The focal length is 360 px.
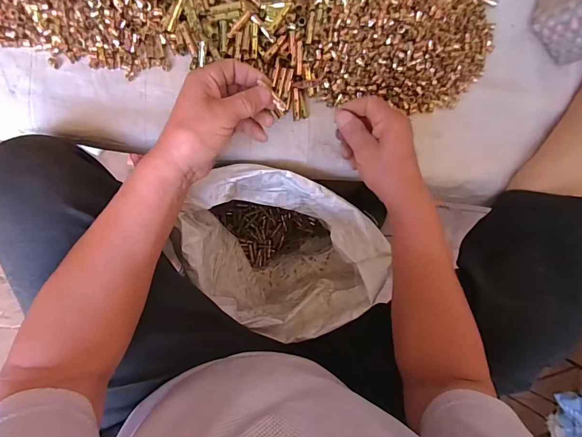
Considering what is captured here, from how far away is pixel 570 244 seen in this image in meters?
0.45

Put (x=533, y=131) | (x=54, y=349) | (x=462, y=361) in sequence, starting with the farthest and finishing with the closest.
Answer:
(x=533, y=131) > (x=462, y=361) > (x=54, y=349)

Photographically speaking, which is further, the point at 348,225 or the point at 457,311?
the point at 348,225

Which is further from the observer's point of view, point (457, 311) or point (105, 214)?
point (457, 311)

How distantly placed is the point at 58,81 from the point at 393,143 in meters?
0.40

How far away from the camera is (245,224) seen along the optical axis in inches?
32.16

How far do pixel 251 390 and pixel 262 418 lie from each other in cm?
4.6

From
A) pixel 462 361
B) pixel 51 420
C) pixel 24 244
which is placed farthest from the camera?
pixel 462 361

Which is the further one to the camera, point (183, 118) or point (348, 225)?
point (348, 225)

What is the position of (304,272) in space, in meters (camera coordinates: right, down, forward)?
(0.026, 0.113, 0.744)

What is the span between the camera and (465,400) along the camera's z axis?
1.202ft

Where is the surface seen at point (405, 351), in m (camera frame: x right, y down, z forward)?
(0.139, 0.163, 0.440)

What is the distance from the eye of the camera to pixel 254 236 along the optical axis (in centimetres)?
81.8

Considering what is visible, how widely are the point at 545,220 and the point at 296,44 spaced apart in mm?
376

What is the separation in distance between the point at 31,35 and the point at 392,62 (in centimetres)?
43.8

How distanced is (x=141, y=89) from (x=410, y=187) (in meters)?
0.34

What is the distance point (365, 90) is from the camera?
502 millimetres

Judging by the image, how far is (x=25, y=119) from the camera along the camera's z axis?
1.373 ft

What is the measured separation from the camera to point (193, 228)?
47.9 centimetres

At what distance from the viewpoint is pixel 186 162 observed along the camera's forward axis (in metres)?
0.35

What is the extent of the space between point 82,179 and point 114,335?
0.545 feet

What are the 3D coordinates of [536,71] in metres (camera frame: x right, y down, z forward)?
(0.347, -0.207, 0.548)

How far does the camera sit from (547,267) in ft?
1.49
